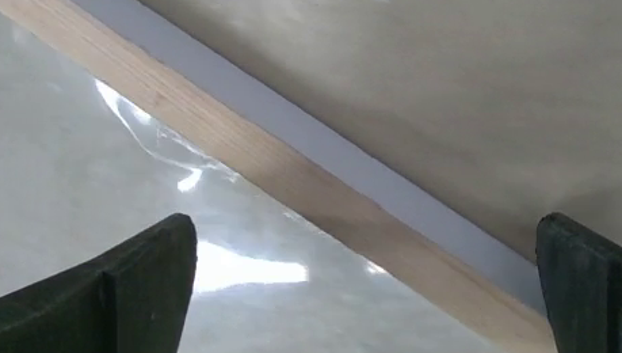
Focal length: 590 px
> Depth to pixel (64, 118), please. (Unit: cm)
18.8 centimetres
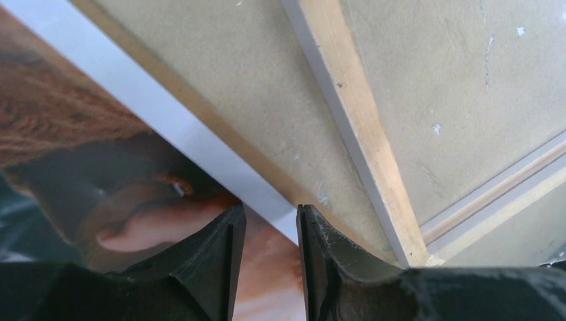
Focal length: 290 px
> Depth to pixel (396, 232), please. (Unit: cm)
17.3 centimetres
